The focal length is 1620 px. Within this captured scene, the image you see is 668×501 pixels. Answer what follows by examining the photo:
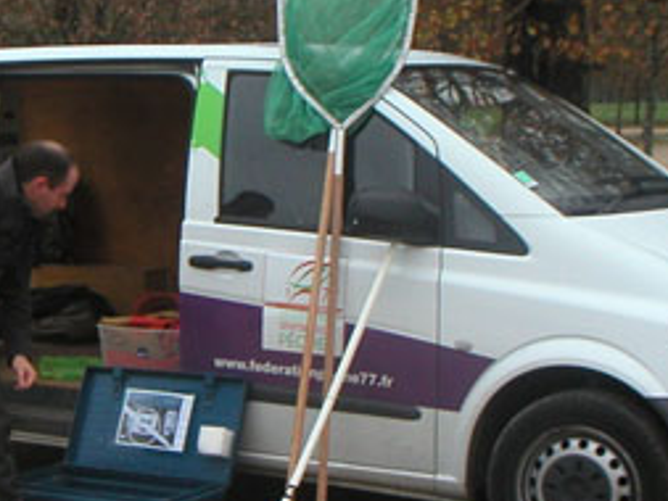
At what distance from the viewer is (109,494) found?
6585 mm

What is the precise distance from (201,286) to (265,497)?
1318 mm

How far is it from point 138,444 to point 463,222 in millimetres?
1646

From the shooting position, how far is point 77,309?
855 cm

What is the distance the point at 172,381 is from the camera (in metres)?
6.78

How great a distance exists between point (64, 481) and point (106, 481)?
0.18 metres

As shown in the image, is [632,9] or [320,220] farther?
[632,9]

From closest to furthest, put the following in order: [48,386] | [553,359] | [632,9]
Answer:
[553,359] < [48,386] < [632,9]

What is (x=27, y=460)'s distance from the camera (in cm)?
839

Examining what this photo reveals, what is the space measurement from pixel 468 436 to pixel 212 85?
1.89 metres

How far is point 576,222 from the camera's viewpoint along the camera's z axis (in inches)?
246

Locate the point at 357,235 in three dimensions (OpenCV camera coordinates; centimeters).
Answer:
(9, -6, 652)

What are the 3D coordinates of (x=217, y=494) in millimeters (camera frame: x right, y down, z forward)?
(-468, 980, 6528)

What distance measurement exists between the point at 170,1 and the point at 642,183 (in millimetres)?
8444

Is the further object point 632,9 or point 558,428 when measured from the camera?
point 632,9

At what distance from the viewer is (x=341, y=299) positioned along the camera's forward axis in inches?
258

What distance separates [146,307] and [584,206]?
266 cm

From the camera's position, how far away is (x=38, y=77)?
24.1 feet

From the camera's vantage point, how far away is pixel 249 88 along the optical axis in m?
6.95

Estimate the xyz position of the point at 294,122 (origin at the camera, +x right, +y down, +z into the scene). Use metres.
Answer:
(-0.16, -0.52, 6.62)

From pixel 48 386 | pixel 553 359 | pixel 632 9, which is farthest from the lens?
pixel 632 9

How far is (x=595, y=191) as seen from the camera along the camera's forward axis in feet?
22.0

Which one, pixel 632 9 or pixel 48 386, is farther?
pixel 632 9
